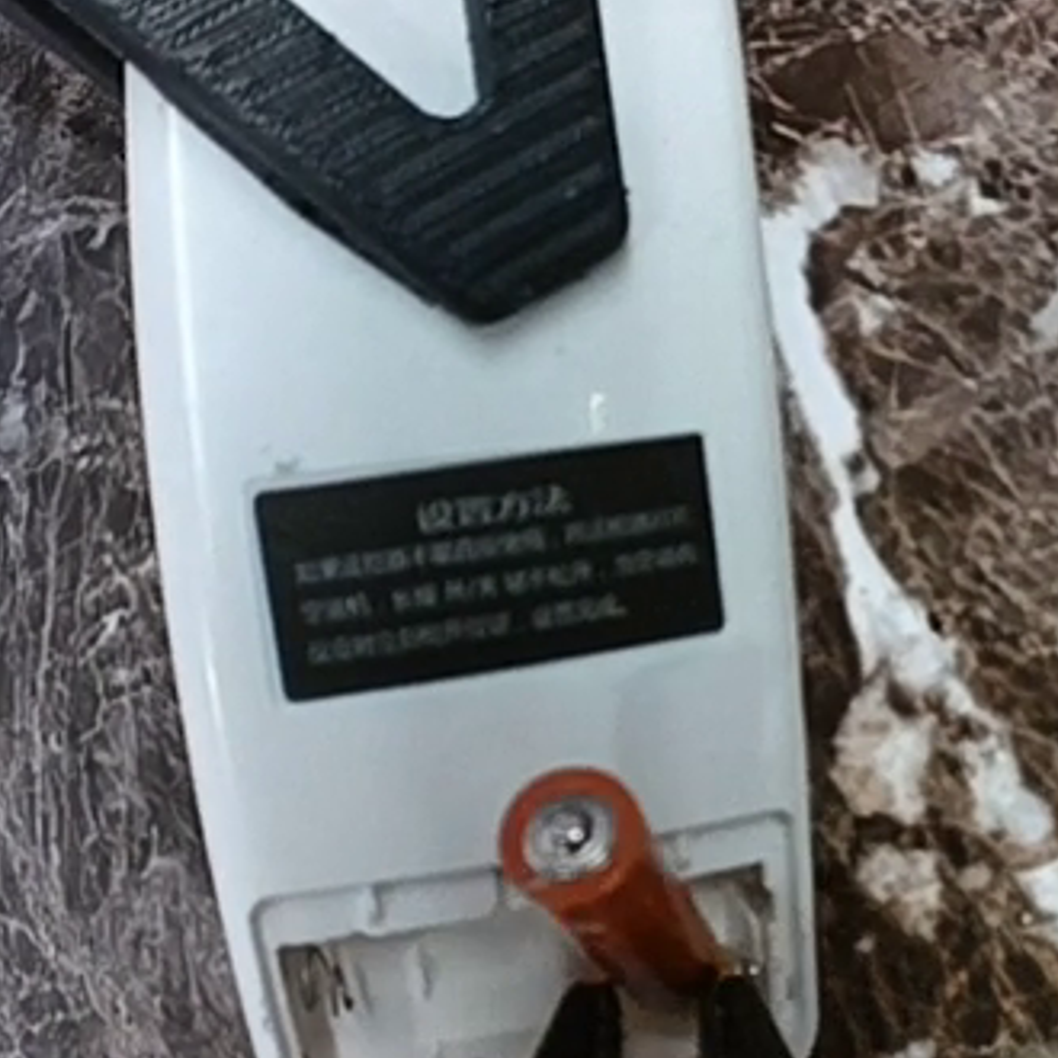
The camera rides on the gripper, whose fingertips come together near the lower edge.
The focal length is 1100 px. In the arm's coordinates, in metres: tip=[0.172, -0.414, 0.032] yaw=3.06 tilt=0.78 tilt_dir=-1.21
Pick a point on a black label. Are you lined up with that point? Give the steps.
Black label: at (447, 572)
Going straight down, the gripper lands at: (663, 1023)
Gap right in the image ≈ -0.006 m
Gap up in the image ≈ 0.041 m
Image right, in the arm's axes = (cos(yaw), sin(yaw)) = (cos(3.06), sin(3.06)) = (-0.997, 0.082)
Image up, in the arm's axes = (-sin(yaw), cos(yaw)) = (-0.082, -0.997)
Move = gap right * image right + gap up * image up = -0.006 * (-0.997, 0.082) + 0.041 * (-0.082, -0.997) = (0.003, -0.041) m
Goal = tip + move = (0.172, -0.414) + (0.003, -0.041) = (0.175, -0.455) m
Distance to move = sqrt(0.003^2 + (-0.041)^2) = 0.041 m
Lined up (within 0.02 m)? 0.041 >= 0.02, so no
